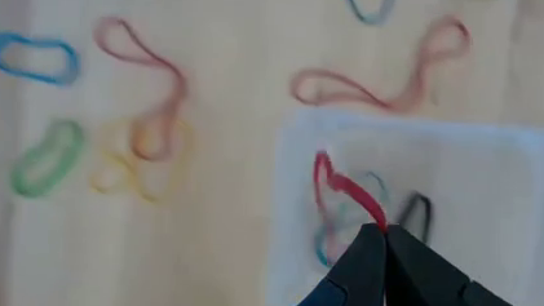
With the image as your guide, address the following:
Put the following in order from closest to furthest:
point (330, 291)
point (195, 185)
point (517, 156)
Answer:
1. point (330, 291)
2. point (517, 156)
3. point (195, 185)

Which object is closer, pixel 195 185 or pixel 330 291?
pixel 330 291

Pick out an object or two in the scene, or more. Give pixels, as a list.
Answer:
- red band (348, 189)

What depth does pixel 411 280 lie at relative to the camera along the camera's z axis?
0.071 m

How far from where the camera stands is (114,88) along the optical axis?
1.168 ft

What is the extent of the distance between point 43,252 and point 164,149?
13.6cm

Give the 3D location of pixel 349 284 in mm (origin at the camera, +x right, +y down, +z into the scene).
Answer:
(13, 22, 69)

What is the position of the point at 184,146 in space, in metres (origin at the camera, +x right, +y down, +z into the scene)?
(-0.068, -0.005, 0.346)

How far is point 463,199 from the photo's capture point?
303mm

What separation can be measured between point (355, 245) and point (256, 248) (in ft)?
0.843

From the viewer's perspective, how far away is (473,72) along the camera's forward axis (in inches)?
11.84

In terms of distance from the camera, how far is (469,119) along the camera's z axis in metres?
0.302

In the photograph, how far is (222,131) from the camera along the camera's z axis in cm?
34.0

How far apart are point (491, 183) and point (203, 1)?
264 mm

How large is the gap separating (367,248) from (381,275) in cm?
1.2

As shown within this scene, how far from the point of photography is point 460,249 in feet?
0.999

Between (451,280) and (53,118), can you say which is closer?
(451,280)

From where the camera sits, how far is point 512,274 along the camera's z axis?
0.297 m
